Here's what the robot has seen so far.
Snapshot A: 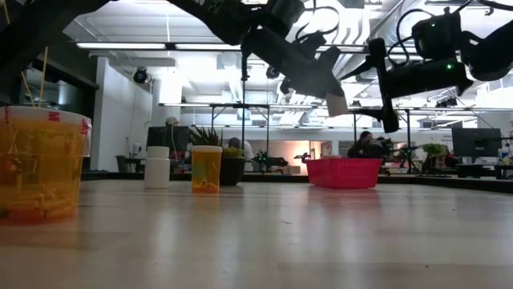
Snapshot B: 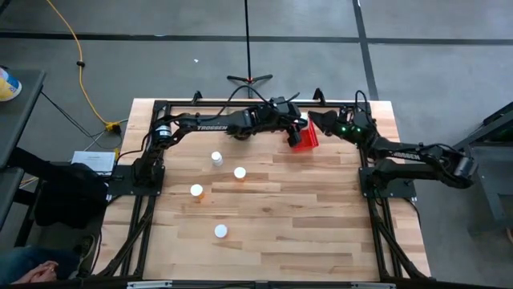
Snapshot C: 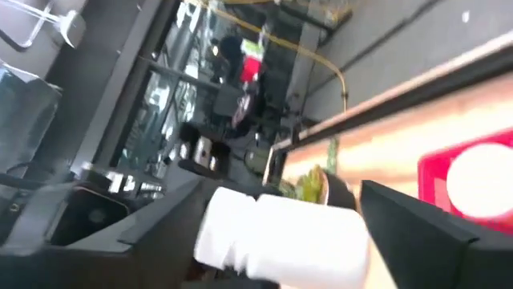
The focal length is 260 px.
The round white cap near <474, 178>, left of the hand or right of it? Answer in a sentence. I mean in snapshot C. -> The lateral correction needed for the round white cap near <474, 178> is to the right.
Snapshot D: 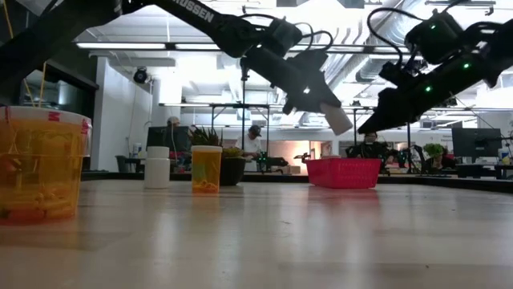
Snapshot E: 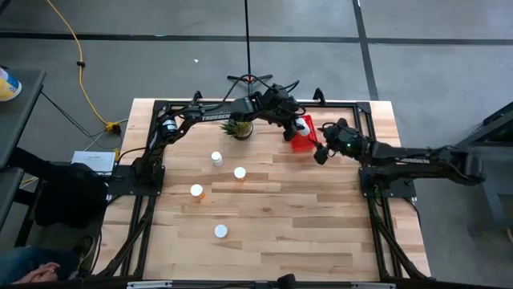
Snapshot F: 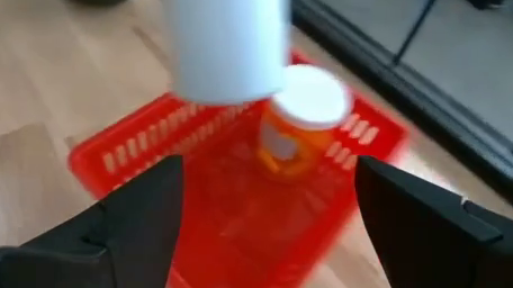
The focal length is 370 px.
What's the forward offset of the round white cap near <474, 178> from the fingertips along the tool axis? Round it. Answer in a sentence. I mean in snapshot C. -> Depth-wise, along the approach, the round white cap near <474, 178> lies in front of the fingers by 5 cm.
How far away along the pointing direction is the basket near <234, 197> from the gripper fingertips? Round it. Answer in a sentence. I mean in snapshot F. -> Along the tool axis, the basket near <234, 197> sits beyond the tool tip by 9 cm.
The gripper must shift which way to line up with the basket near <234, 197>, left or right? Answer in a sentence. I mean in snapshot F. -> With respect to the fingers, the basket near <234, 197> is located on the left.
